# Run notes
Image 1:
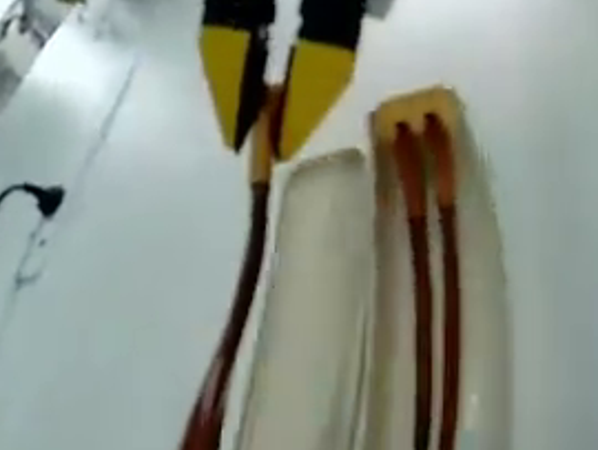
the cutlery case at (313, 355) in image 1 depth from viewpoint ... 0.208 metres
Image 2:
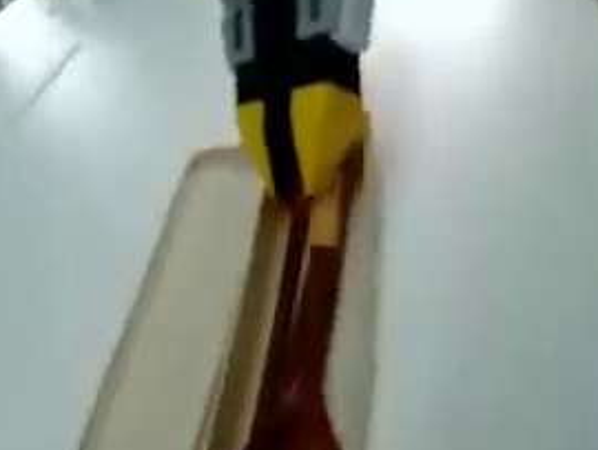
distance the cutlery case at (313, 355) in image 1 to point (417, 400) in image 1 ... 0.056 metres
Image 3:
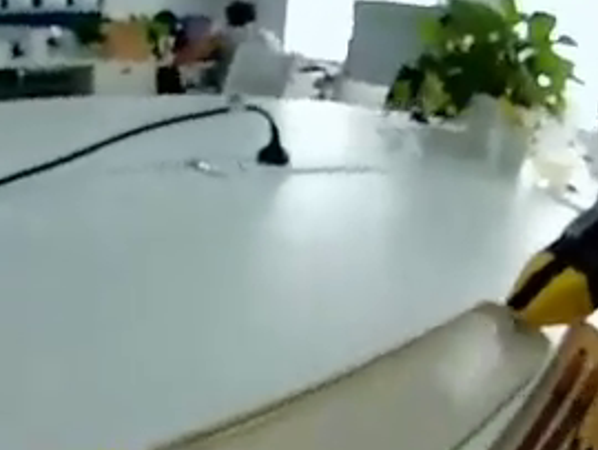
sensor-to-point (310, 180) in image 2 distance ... 0.197 metres
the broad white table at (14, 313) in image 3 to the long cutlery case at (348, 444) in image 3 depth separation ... 0.027 metres
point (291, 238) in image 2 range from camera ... 0.217 metres
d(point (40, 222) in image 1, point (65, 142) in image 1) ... 0.136 metres
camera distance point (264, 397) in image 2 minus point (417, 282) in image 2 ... -0.027 metres
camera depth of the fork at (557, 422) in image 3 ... 0.182 metres
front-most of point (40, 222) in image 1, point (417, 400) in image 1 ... point (417, 400) in image 1
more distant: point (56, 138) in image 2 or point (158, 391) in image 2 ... point (56, 138) in image 2
